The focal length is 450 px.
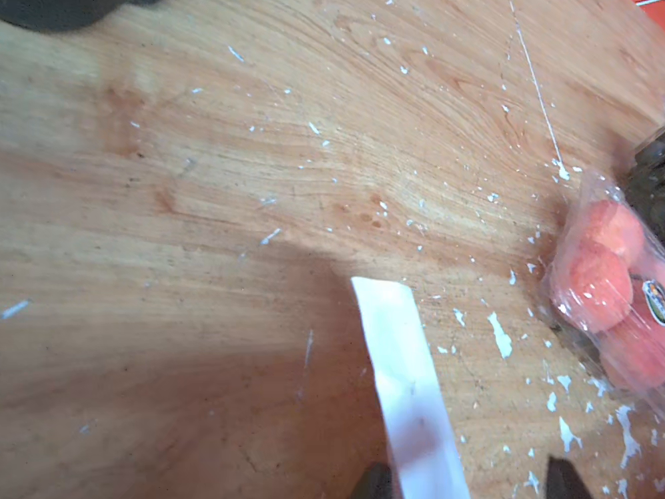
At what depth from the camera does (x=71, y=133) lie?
160mm

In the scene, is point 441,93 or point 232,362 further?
point 441,93

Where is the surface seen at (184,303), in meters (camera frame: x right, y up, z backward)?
(-0.041, -0.015, -0.153)

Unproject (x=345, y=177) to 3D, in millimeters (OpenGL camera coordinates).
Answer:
(7, 29, -195)

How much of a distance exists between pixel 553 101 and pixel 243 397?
28.5 centimetres

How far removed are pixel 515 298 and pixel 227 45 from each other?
0.165 m

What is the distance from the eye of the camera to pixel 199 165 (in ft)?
0.564

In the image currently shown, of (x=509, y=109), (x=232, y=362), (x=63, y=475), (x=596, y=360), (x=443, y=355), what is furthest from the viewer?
(x=509, y=109)

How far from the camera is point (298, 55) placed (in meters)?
0.211

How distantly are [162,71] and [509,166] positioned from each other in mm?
176

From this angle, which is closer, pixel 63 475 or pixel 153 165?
pixel 63 475

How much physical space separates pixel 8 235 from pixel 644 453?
272 mm

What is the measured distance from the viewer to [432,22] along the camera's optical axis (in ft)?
0.885

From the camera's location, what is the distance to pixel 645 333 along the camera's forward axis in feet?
0.606

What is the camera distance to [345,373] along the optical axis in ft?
0.533

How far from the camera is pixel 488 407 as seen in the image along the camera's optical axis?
18.0 cm

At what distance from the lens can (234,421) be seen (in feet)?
0.476
